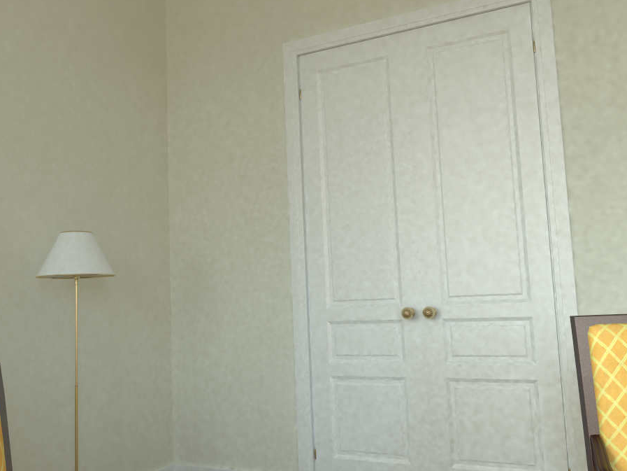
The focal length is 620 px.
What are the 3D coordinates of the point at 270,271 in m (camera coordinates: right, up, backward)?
(-0.28, -0.23, -3.96)

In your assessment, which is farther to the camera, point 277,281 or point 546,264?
point 277,281

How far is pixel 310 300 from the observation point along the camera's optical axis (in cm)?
383

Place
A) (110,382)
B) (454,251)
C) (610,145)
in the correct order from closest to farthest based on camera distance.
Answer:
(610,145) → (454,251) → (110,382)

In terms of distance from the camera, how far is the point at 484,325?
11.1 ft

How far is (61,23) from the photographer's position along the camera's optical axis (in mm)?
3583

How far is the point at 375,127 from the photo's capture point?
374cm

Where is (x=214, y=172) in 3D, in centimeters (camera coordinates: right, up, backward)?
(-68, 43, -420)

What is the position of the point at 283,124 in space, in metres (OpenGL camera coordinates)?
(-0.19, 0.72, -4.00)

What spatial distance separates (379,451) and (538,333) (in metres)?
1.13

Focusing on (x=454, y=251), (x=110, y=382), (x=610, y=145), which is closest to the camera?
(x=610, y=145)

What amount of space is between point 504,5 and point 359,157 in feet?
3.79

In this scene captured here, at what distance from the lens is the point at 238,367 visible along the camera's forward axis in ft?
13.2

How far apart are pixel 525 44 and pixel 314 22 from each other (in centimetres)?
132

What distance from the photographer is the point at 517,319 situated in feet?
10.9

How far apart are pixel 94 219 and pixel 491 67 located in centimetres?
246

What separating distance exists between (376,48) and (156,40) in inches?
64.3

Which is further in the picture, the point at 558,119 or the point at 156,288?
the point at 156,288

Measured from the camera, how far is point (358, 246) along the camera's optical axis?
147 inches

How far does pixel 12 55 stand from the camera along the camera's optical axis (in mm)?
3261

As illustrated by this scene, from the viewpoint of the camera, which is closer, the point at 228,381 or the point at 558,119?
the point at 558,119

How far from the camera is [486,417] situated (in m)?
3.34

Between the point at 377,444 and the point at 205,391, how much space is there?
4.00 feet
